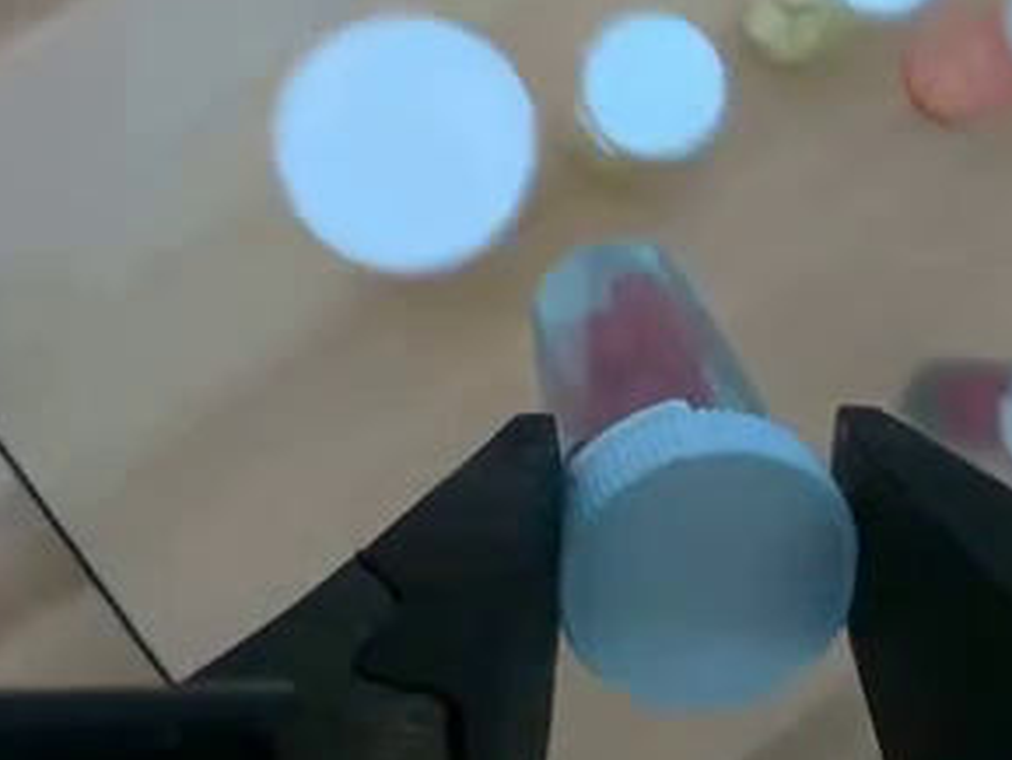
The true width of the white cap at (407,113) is 4.4 cm.
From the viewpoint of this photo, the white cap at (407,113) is 19.4 cm away.
